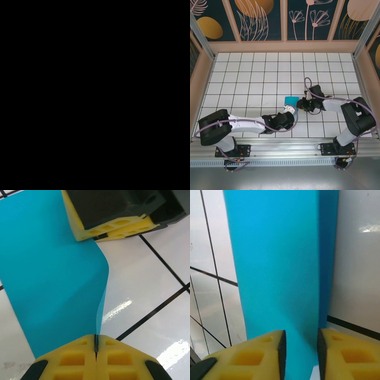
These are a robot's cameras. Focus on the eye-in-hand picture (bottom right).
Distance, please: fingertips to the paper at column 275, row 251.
5.1 centimetres.
